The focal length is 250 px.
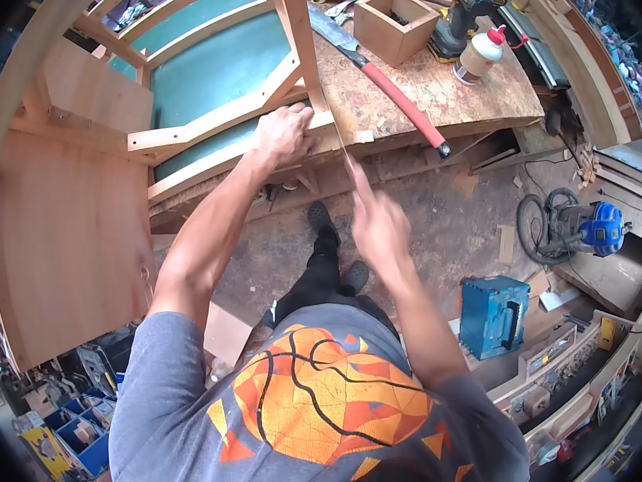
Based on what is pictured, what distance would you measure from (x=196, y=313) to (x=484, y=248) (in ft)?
4.943

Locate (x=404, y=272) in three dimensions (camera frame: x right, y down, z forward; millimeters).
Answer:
(119, 45, 340)

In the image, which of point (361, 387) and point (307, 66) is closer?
point (361, 387)

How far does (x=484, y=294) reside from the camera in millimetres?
1024

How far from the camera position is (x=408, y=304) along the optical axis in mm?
340

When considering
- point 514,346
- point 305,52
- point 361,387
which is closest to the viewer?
point 361,387

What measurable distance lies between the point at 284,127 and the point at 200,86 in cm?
29.9

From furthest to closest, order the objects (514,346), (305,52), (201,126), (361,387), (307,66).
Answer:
(514,346) → (201,126) → (307,66) → (305,52) → (361,387)

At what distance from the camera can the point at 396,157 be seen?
3.348ft

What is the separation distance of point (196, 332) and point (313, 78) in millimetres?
408

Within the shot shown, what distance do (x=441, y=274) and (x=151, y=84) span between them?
5.072 feet

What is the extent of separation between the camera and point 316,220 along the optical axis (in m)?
1.298

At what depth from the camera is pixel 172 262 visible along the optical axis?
9.99 inches

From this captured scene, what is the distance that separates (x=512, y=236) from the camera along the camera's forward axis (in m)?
1.242

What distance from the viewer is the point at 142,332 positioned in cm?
18.9

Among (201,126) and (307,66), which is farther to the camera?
(201,126)

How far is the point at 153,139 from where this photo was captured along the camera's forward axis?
1.199 ft

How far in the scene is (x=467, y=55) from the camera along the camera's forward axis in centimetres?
34.9

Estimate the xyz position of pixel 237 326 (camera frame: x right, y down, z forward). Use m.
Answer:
(-0.415, 0.427, 1.131)

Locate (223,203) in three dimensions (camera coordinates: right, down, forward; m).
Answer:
(-0.128, -0.049, 0.305)

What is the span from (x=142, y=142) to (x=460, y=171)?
1450mm

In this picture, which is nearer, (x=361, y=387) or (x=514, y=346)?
(x=361, y=387)

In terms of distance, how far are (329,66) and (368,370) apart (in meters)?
0.584
